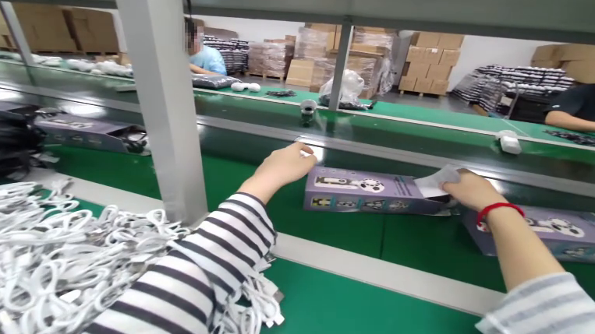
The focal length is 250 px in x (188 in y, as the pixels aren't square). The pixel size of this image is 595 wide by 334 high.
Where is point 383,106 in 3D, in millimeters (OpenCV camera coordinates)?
(430, -397, 1126)

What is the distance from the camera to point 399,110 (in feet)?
3.509

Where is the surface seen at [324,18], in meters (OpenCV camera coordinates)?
(0.095, -0.747, 0.797)

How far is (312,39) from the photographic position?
489.3 centimetres

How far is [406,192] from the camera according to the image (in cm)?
40.5

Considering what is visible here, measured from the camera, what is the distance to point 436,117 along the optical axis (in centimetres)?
100.9

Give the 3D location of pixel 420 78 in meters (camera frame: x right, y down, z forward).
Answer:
(2.668, -2.517, 4.609)

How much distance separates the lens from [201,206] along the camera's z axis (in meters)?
0.409

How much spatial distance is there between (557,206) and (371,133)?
1.934 feet

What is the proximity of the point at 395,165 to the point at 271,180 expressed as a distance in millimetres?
660

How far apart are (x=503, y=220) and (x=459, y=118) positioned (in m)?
0.983

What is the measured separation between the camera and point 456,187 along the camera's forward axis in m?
0.348

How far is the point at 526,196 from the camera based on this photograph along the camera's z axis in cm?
53.3

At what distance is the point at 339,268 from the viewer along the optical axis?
353mm

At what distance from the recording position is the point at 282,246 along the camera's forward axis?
1.286ft

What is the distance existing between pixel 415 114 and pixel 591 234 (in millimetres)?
830
